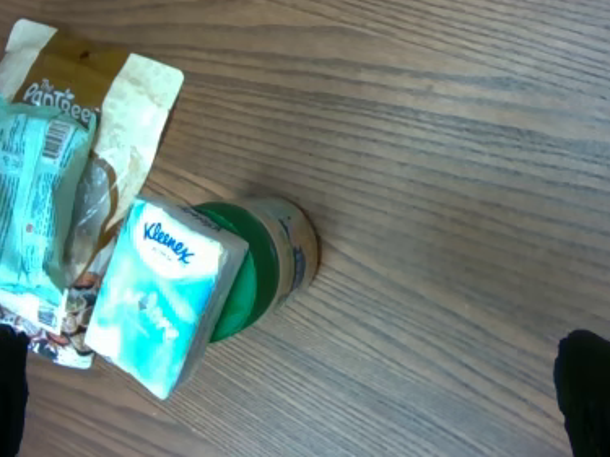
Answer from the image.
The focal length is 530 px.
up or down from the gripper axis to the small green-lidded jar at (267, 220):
Down
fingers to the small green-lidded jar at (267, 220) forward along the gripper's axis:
16.4 centimeters
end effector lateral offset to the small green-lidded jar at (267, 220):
Left 2.0 centimeters
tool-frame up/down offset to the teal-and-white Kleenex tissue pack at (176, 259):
Down 5.8 centimeters
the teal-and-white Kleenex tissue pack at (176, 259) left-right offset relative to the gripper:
Left 5.4 centimeters
